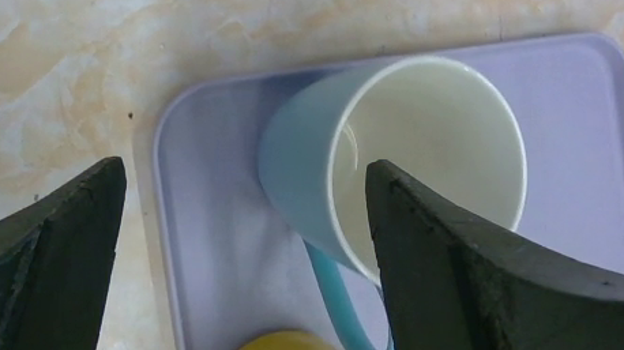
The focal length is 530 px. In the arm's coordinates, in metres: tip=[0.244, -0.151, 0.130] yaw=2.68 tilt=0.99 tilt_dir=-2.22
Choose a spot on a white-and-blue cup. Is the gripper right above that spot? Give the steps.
White-and-blue cup: pixel (428, 115)
Going straight down, the gripper lands at: (182, 166)
Error right in the image ≈ 0.089 m
Error up in the image ≈ 0.022 m
Image right, in the arm's axes = (cos(yaw), sin(yaw)) = (cos(2.68), sin(2.68)) = (-0.895, 0.445)
Image up, in the arm's axes = (-sin(yaw), cos(yaw)) = (-0.445, -0.895)
Move = error right × image right + error up × image up = 0.089 × (-0.895, 0.445) + 0.022 × (-0.445, -0.895) = (-0.089, 0.020) m
New position = tip + move = (0.244, -0.151) + (-0.089, 0.020) = (0.155, -0.131) m
Distance to move = √((-0.089)² + 0.020²) = 0.091 m
Lined up (within 0.02 m)? 0.091 ≥ 0.02, so no
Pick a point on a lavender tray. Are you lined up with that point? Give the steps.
Lavender tray: pixel (240, 275)
Going straight down, the gripper lands at: (182, 166)
Error right in the image ≈ 0.030 m
Error up in the image ≈ -0.054 m
Image right, in the arm's axes = (cos(yaw), sin(yaw)) = (cos(2.68), sin(2.68)) = (-0.895, 0.445)
Image up, in the arm's axes = (-sin(yaw), cos(yaw)) = (-0.445, -0.895)
Move = error right × image right + error up × image up = 0.030 × (-0.895, 0.445) + (-0.054) × (-0.445, -0.895) = (-0.003, 0.062) m
New position = tip + move = (0.244, -0.151) + (-0.003, 0.062) = (0.241, -0.089) m
Distance to move = √((-0.003)² + 0.062²) = 0.062 m
Lined up (within 0.02 m)? 0.062 ≥ 0.02, so no
